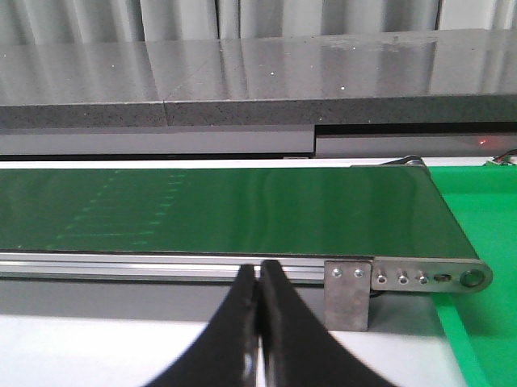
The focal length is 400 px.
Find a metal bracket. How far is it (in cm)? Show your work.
Pixel: (347, 277)
Opposite edges: (325, 295), (369, 295)
Span in pixels = 369 - 325 = 44 px
Physical span ≈ 3.3 cm
Depth = focal length * physical span / span in pixels = 400 * 3.3 / 44 = 30.0 cm
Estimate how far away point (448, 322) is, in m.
0.282
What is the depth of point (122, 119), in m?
0.604
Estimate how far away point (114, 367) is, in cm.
30.1
